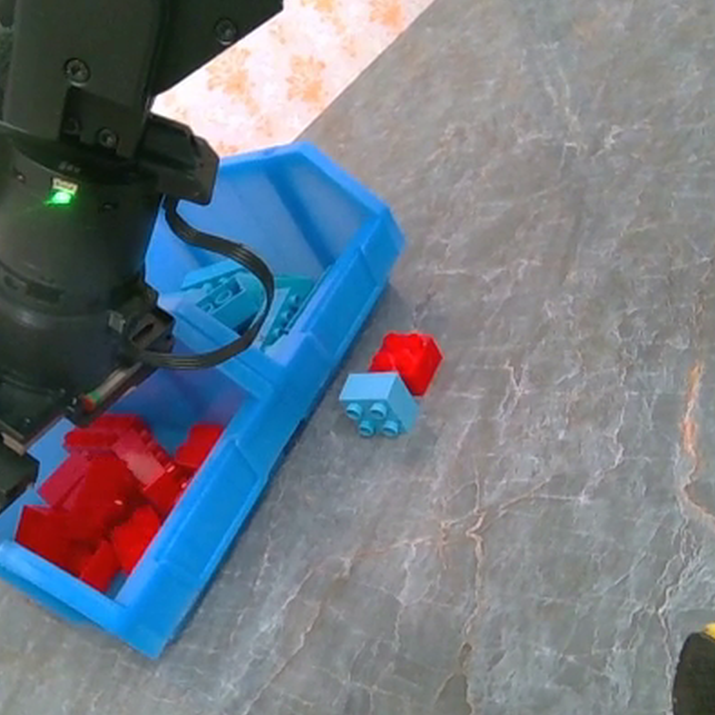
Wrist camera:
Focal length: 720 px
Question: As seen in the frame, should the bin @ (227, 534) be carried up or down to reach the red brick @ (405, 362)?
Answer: Up

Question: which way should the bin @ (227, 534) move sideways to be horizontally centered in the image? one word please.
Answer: Right

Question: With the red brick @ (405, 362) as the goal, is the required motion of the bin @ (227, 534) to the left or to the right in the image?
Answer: Right

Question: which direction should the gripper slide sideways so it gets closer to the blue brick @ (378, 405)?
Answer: Right

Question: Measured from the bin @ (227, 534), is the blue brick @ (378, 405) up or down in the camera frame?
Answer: Up

